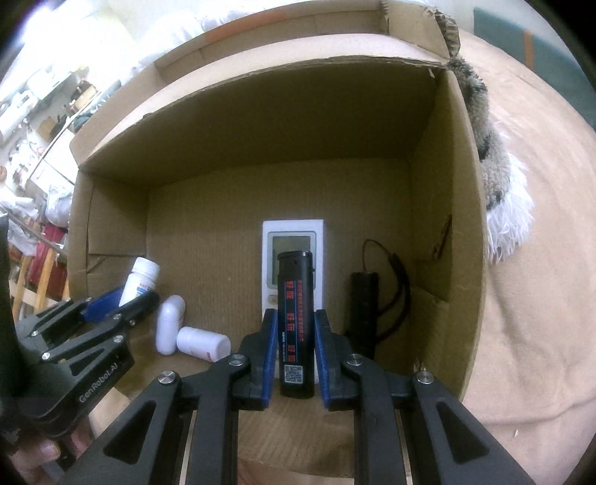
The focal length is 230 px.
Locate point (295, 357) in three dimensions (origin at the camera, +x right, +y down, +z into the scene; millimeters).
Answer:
(0, 49, 106)

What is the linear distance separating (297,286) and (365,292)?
0.178 feet

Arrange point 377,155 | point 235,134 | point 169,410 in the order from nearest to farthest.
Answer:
point 169,410, point 235,134, point 377,155

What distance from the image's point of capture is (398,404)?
0.206 feet

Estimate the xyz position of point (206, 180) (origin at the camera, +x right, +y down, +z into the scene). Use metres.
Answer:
(-0.086, -0.074, 0.198)

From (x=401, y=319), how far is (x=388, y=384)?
9.1 cm

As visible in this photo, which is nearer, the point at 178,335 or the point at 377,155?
the point at 377,155

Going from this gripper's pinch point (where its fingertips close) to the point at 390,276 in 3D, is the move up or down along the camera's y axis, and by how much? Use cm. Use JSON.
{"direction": "up", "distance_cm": 2.4}

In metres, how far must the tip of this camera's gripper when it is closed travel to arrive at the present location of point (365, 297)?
0.048

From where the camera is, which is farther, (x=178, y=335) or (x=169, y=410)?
(x=178, y=335)

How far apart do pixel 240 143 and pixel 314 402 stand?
18.2 centimetres

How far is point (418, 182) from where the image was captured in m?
0.129

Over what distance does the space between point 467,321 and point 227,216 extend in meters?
0.186

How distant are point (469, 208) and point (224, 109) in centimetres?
12.1

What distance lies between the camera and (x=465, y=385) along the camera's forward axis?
2.19 inches

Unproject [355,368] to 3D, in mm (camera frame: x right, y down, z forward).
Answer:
(21, 40, 74)

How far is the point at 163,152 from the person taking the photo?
0.138 m

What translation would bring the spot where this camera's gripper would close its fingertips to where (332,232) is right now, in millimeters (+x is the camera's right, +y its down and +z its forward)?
(25, -55, 36)

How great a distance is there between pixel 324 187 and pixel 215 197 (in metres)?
0.099

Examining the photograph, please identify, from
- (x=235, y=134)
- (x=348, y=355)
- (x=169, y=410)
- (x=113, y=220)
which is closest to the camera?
(x=169, y=410)

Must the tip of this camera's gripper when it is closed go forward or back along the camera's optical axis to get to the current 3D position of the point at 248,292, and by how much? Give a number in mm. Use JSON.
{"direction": "forward", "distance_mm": 55}

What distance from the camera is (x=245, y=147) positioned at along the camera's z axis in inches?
5.78

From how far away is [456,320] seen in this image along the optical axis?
72 mm

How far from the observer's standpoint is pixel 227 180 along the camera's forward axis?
19.1 centimetres

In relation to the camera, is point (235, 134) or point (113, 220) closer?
point (235, 134)

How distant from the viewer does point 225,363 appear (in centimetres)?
7.4

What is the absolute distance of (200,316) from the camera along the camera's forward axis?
198mm
